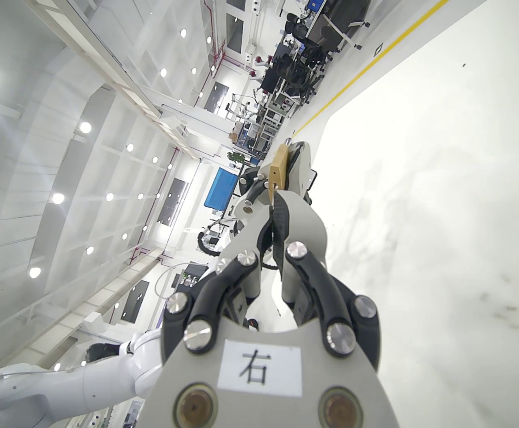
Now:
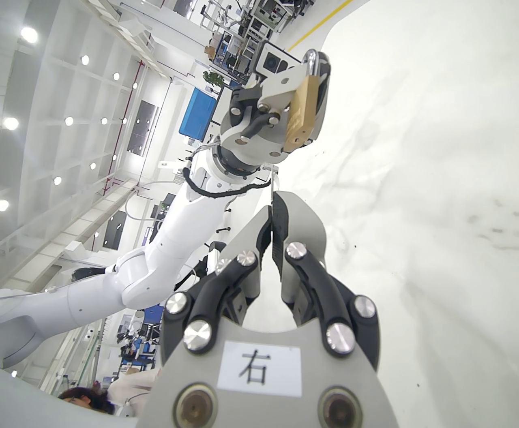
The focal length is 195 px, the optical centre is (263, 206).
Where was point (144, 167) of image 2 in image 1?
[170, 237]
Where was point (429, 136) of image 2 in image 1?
[426, 211]
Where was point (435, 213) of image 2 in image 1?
[448, 291]
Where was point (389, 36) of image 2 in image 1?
[375, 124]
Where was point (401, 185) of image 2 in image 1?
[410, 260]
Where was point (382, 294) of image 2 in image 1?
[410, 387]
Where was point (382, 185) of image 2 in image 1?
[392, 260]
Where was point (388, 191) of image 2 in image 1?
[398, 266]
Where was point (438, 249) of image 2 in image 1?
[459, 331]
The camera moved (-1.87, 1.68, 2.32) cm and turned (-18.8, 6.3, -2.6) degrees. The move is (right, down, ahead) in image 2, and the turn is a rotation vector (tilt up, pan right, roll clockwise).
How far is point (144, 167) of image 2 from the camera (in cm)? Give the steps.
Match in image 1: (170, 237)
Lens distortion: small
With the camera's turn undone = (170, 237) rotated by (18.8, -6.3, 2.6) degrees = (141, 167)
Parallax in x = 141 - 144 = -3 px, too small to triangulate
Depth: about 552.7 cm
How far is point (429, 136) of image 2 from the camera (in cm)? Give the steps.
Match in image 1: (426, 211)
Lens distortion: too large to triangulate
Depth: about 21.0 cm
